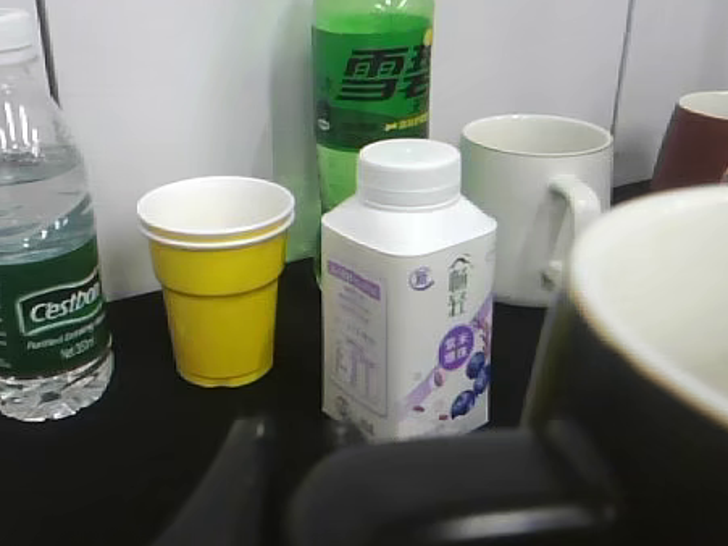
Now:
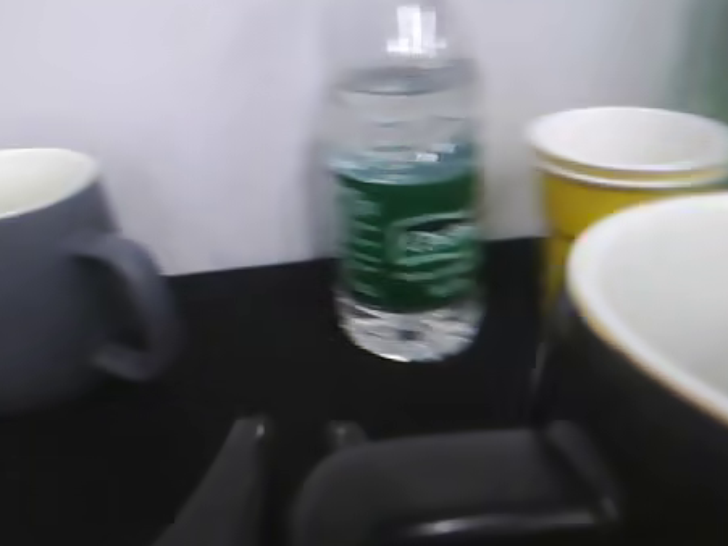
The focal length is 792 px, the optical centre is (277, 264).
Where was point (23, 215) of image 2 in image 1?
out of view
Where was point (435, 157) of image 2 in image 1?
[46, 237]
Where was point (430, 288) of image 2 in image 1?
[60, 352]
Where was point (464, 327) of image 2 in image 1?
[96, 382]
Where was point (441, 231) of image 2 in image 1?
[62, 300]
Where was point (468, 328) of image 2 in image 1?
[101, 382]
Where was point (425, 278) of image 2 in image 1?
[54, 344]
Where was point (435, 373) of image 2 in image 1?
[82, 428]
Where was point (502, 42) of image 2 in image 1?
[115, 125]
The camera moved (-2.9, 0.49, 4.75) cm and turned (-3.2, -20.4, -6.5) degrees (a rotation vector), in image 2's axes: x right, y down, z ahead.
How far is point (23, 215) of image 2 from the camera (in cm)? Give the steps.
Match in image 1: out of view, so can't triangulate
Estimated depth ≈ 27.2 cm
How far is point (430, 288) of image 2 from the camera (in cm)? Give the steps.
Match in image 1: (60, 352)
Lens distortion: small
Corrected for the turn = (60, 352) rotated by (3.2, 20.4, 6.5) degrees = (341, 297)
Parallax in x = 341 − 430 = -89 px
Pixels from centre = 341 − 277 = 64 px
Depth = (focal length × move right − pixels from centre × move ahead) / parallax = (792 × (-2.9) − 64 × 4.75) / (-89) = (-2296.8 − 304) / (-89) = -2600.8 / (-89) = 29.2 cm
